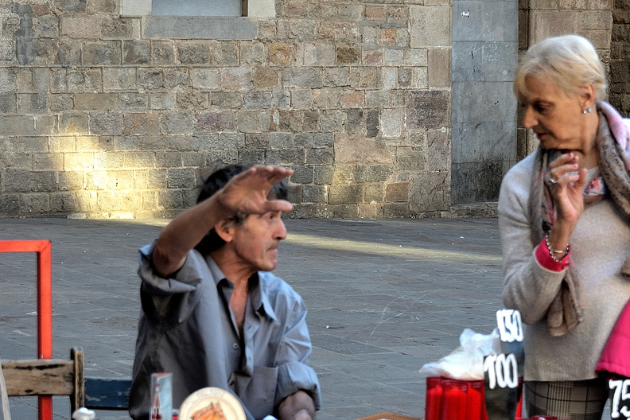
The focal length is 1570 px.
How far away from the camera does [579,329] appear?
3.26 m

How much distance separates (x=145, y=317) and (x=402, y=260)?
7807 mm

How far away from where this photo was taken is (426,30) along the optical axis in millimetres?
14934

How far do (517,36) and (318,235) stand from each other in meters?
3.91

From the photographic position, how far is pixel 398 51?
583 inches

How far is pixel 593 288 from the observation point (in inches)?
128

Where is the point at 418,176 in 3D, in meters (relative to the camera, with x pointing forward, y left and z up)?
(15.01, -0.99, 0.32)

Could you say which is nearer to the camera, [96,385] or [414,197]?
[96,385]

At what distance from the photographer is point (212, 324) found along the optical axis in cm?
361

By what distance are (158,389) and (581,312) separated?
0.88 metres

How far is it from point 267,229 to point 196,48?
10.4m

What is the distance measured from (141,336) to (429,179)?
11.5m

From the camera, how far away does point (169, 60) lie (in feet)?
45.3

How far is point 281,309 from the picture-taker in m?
3.77

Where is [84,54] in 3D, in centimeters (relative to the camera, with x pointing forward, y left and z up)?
(1344, 195, 132)

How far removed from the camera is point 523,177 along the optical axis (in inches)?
133

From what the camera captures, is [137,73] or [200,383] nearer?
[200,383]

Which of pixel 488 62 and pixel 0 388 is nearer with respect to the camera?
pixel 0 388

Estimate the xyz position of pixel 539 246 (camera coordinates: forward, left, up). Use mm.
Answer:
(3195, -459, -74)

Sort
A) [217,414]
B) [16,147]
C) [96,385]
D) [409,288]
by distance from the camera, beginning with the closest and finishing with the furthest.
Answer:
[217,414], [96,385], [409,288], [16,147]

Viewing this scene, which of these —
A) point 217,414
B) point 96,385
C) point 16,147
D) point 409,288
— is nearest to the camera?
point 217,414

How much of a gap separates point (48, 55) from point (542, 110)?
413 inches

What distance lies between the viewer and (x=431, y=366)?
3.34 metres
